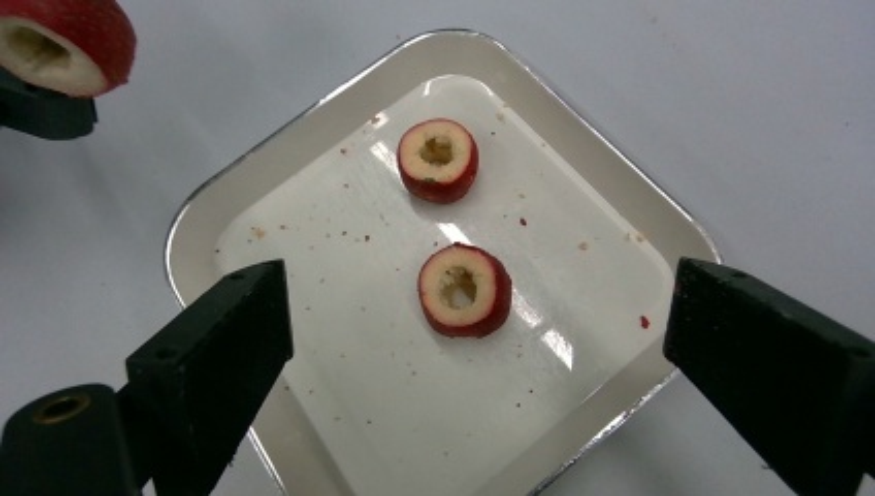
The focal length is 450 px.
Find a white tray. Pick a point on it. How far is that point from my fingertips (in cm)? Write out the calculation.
Where the fingertips would meet: at (471, 282), depth ~ 11.2 cm
White tray: at (409, 410), depth ~ 14.8 cm
Ahead = object depth - fingertip depth = 14.8 - 11.2 = 3.6 cm
Right of the fingertips ~ -1.8 cm
Down from the fingertips ~ 4.5 cm
Total distance = sqrt(ahead**2 + right**2 + down**2) = sqrt(3.6**2 + (-1.8)**2 + 4.5**2) = 6.0 cm
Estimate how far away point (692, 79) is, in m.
0.175
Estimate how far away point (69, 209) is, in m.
0.194
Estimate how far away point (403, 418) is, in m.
0.147
